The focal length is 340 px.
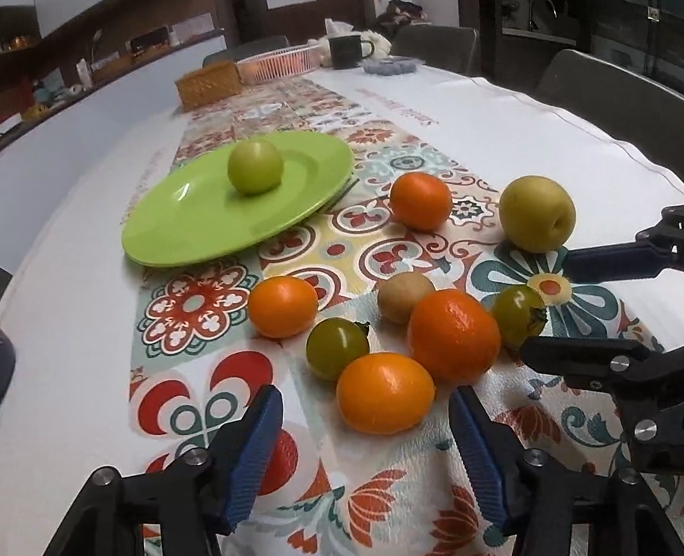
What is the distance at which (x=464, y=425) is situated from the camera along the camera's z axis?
0.09 metres

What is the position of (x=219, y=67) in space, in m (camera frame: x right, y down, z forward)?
(-0.314, -0.534, 0.697)

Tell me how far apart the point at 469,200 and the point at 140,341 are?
0.25m

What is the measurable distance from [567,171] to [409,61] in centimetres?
54.2

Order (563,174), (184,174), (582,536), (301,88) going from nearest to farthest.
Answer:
(582,536)
(563,174)
(184,174)
(301,88)

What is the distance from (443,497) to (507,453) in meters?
0.05

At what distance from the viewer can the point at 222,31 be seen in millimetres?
1444

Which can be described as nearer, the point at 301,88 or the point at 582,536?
the point at 582,536

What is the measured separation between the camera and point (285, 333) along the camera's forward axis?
162 millimetres

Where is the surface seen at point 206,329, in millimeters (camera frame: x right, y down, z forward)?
(-80, 29, 187)

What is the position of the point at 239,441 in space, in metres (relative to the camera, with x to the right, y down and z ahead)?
(-0.029, 0.044, 0.082)

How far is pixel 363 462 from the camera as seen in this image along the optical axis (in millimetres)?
121

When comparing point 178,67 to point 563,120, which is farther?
point 178,67

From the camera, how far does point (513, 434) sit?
78 millimetres

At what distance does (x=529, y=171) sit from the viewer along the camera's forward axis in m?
0.27

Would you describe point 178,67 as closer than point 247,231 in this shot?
No

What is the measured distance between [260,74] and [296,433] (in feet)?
3.05

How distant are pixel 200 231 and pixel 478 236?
21.0 cm

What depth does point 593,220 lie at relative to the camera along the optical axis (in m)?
0.21

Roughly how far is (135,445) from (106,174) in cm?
58.8

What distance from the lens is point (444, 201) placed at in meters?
0.20

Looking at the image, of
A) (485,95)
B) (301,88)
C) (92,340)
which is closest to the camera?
(92,340)

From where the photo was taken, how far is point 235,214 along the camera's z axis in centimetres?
26.8
